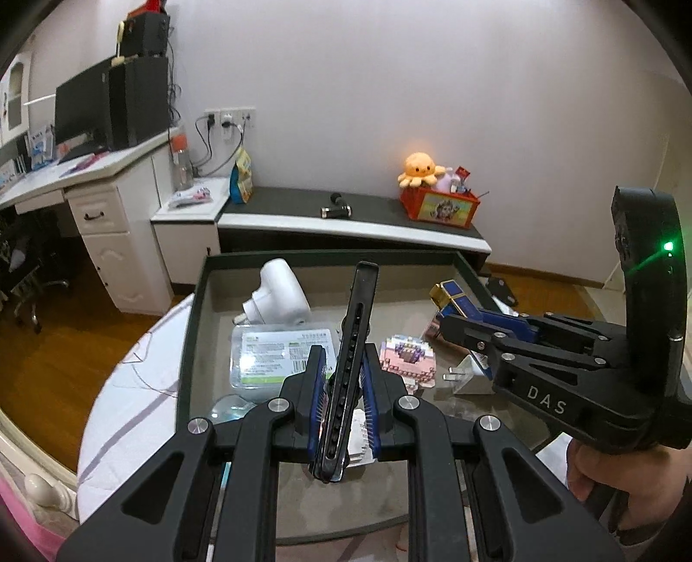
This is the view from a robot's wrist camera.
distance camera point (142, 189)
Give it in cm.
Approx. 75.4 centimetres.
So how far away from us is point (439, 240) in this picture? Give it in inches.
Approx. 41.0 inches.
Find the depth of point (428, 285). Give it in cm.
Approx. 30.9 centimetres.
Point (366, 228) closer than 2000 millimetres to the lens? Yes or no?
Yes.
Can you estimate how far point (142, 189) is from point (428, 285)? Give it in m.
Approx. 1.022 metres.
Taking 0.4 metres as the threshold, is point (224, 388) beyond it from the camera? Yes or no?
No.
